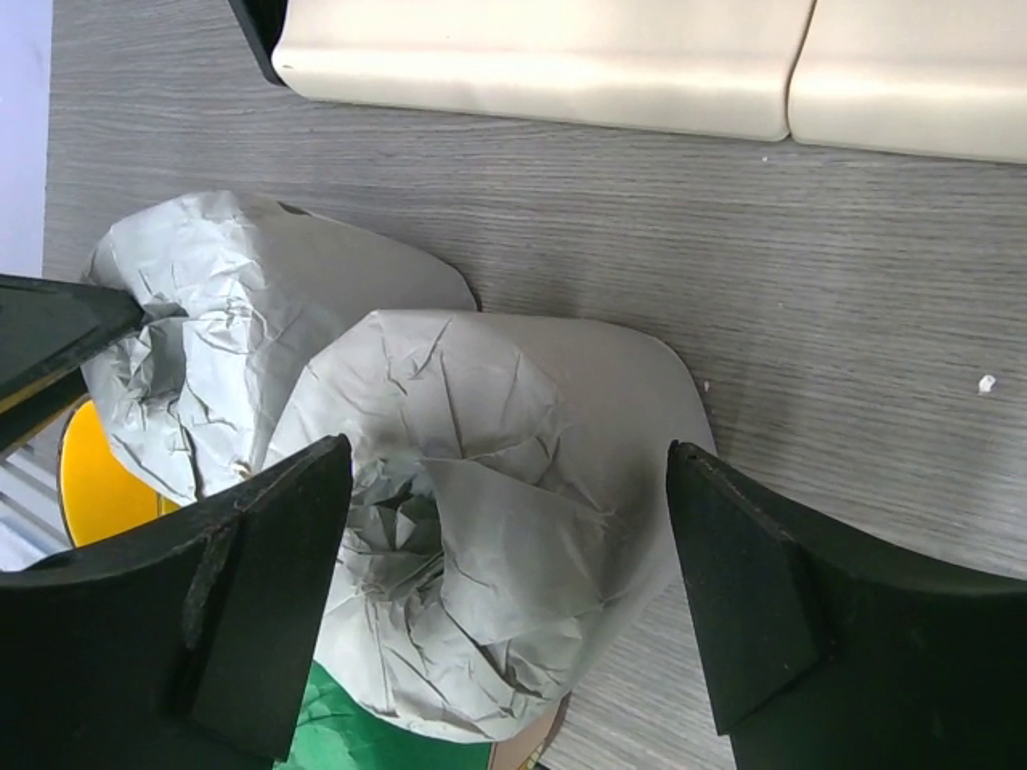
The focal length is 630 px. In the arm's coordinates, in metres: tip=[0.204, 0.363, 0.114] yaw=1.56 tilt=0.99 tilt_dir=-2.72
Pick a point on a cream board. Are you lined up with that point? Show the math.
Cream board: pixel (665, 64)
Spot straight below the gripper: (504, 460)
Error right in the picture ≈ 0.015 m
Error up in the picture ≈ 0.118 m
Picture right, in the arm's axes = (cos(yaw), sin(yaw)) = (cos(1.56), sin(1.56)) = (0.011, 1.000)
Picture up, in the arm's axes = (-sin(yaw), cos(yaw)) = (-1.000, 0.011)
Move = error right · picture right + error up · picture up = 0.015 · (0.011, 1.000) + 0.118 · (-1.000, 0.011) = (-0.118, 0.016) m
Target = tip + move = (0.204, 0.363) + (-0.118, 0.016) = (0.086, 0.379) m
Distance to move = √((-0.118)² + 0.016²) = 0.119 m
Lined up (within 0.02 m)? 0.119 ≥ 0.02, so no
